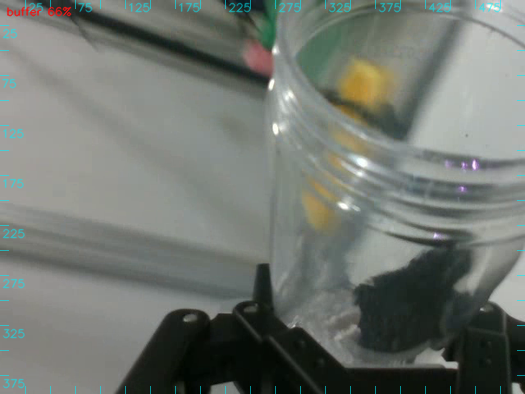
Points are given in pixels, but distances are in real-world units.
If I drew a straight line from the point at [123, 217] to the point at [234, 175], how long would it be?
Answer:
Roughly 0.48 m.
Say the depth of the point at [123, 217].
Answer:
Close to 1.11 m.
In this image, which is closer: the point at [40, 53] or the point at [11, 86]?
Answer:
The point at [11, 86] is closest.
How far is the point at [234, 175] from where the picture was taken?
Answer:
1.52 m from the camera.
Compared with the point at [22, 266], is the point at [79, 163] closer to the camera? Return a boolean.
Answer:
False
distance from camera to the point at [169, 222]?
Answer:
It's roughly 1.17 m from the lens.
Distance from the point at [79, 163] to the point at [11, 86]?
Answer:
Best guess: 0.38 m.
